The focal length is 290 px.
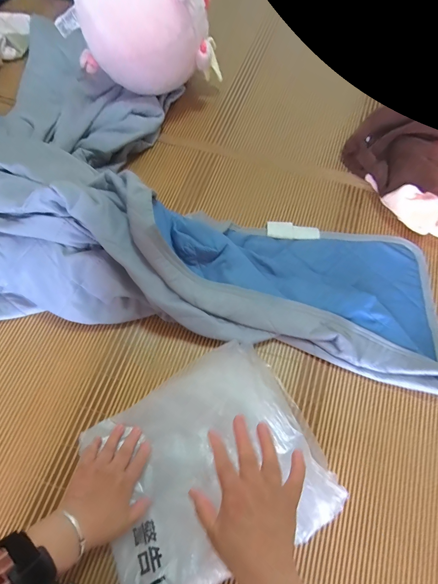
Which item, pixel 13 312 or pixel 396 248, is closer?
pixel 13 312

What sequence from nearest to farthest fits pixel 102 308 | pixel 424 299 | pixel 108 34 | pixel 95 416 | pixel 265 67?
pixel 95 416 < pixel 102 308 < pixel 424 299 < pixel 108 34 < pixel 265 67

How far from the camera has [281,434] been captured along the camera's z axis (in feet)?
1.240

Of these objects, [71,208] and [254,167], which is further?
[254,167]

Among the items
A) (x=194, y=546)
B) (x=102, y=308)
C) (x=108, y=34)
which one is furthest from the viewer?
(x=108, y=34)

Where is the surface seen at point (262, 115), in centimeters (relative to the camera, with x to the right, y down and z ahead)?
(8.9, -38.8, 78.7)

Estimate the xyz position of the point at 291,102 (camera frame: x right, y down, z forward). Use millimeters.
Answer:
(157, -418, 805)

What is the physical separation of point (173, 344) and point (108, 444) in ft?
0.637

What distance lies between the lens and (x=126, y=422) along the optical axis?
1.310 ft

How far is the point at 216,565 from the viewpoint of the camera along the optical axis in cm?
27.5

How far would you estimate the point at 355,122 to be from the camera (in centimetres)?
76.3

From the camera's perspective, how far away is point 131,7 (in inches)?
24.17

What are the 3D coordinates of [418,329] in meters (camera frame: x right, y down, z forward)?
(0.336, 0.077, 0.524)

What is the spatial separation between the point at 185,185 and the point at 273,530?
2.057ft

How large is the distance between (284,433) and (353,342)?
19.4cm

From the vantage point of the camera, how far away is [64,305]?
1.469ft

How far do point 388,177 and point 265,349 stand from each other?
436mm

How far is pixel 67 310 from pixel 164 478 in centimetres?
30.8

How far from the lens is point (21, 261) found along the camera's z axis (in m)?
0.445

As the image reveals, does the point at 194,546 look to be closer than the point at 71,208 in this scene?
Yes

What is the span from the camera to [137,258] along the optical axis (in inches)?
16.90

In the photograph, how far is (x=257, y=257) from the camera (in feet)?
1.813

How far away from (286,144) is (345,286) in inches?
14.76
